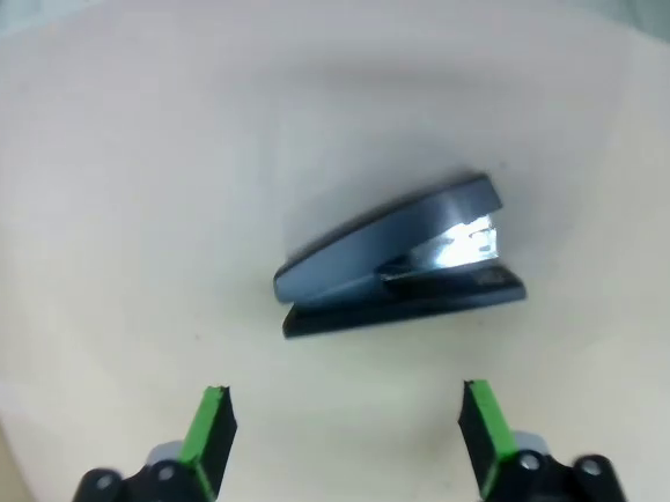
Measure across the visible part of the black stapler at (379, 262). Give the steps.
True size ≈ 10.8 cm
Endpoints: (274, 284), (495, 238)
Size in the image = √((495 − 274)² + (284 − 238)²) = 226 px
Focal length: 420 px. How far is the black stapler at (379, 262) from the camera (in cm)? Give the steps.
Depth = focal length × true size ÷ size in the image = 420 × 10.8 ÷ 226 = 20.1 cm
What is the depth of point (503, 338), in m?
0.224
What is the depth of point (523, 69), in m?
0.177
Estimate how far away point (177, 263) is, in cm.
23.0
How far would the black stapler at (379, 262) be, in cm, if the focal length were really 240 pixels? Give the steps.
Depth = focal length × true size ÷ size in the image = 240 × 10.8 ÷ 226 = 11.5 cm
